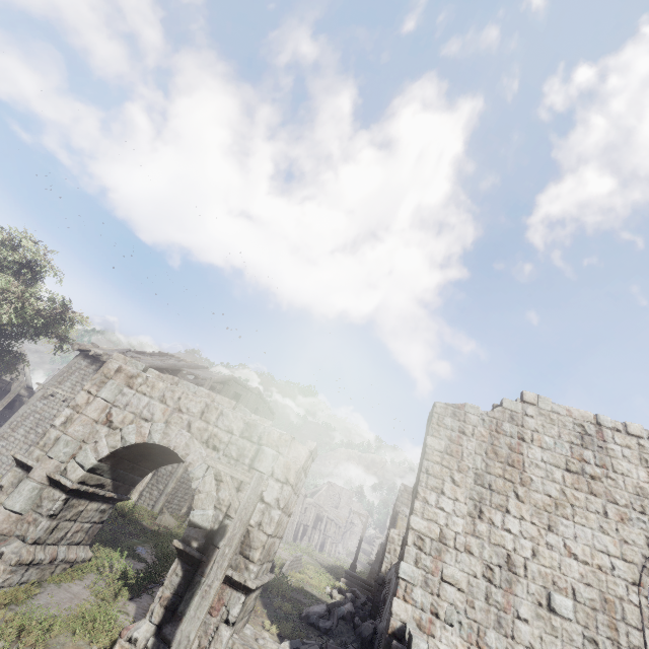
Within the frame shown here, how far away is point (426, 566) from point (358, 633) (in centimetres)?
729

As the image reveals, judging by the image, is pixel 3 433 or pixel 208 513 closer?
pixel 208 513

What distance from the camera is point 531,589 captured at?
7664mm

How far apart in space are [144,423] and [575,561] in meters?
12.0

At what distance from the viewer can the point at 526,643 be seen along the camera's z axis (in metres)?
7.16

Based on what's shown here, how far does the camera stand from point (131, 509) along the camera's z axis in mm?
15781

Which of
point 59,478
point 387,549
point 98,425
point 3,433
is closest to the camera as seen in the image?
point 59,478

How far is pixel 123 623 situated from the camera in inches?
315

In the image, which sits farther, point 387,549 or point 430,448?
point 387,549

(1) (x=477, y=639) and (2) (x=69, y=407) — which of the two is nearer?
(1) (x=477, y=639)

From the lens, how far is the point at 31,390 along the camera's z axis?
30.7m

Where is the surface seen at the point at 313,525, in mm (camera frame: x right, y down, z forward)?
(-1557, 29426, 47438)

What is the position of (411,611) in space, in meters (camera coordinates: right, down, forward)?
(1.98, 6.56, 7.41)

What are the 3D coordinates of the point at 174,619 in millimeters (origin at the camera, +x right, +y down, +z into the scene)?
(-3327, 6553, 7219)

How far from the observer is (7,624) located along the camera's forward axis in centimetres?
698

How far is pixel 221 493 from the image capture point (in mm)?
8836

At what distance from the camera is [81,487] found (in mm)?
9086

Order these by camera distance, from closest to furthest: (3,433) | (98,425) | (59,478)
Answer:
(59,478)
(98,425)
(3,433)

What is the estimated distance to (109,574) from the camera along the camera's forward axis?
9.57 meters

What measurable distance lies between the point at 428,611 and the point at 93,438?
33.0 ft

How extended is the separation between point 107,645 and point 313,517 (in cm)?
3679

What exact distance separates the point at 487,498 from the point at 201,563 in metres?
7.53

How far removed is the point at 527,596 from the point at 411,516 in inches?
117
